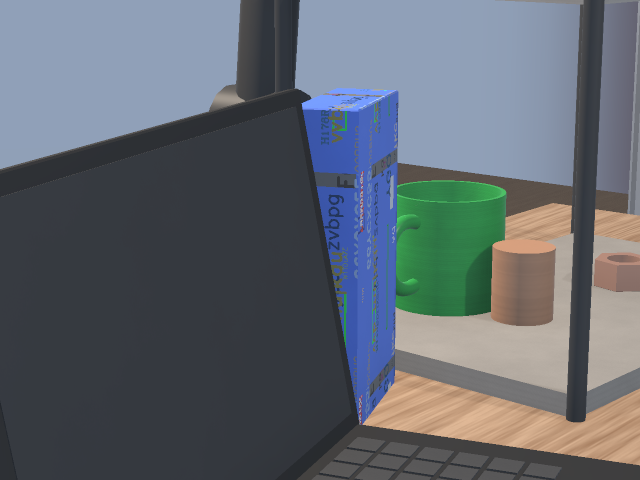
Q1. how far away is pixel 424,355 from the camera in this shot
A1. Roughly 89.2 cm from the viewpoint.

Q2. Straight-line distance, pixel 385,297 to the cylinder located at 523,282?
A2. Estimated: 14.4 cm.

Q3. Quick one: depth of the nut located at 617,272?
A3. Around 103.9 cm.

Q4. Range to pixel 603,232?
A4. The camera is 130.0 cm from pixel 603,232.

Q5. For this image, determine the depth of the cylinder located at 523,282.
A5. 94.9 cm, roughly.

Q6. Let me know the depth of the mug located at 447,246.
A6. It's roughly 96.7 cm from the lens.

